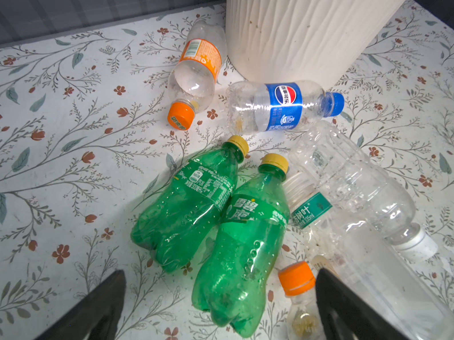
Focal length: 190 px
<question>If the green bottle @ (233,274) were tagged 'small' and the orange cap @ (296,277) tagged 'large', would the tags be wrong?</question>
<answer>yes</answer>
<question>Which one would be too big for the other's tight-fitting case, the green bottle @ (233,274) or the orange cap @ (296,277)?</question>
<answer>the green bottle</answer>
